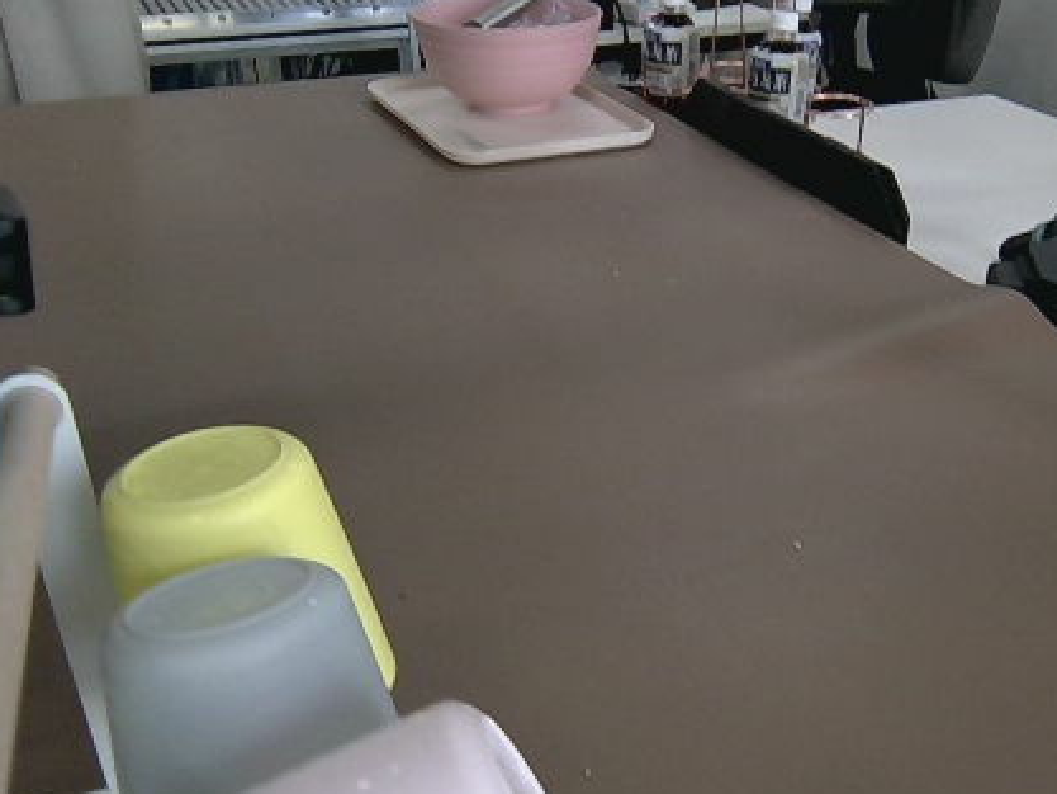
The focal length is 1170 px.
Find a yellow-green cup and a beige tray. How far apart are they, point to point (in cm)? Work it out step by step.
Yellow-green cup: pixel (211, 495), depth ~ 31.5 cm
Beige tray: pixel (589, 120), depth ~ 120.5 cm
Gap in the image plane ~ 36.0 cm
Depth gap = 120.5 - 31.5 = 89.0 cm
Distance = sqrt(gap in the image plane**2 + depth gap**2) = sqrt(36.0**2 + 89.0**2) = 96.0 cm
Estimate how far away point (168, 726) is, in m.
0.258
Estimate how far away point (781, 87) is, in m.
1.201
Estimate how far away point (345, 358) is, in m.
0.741
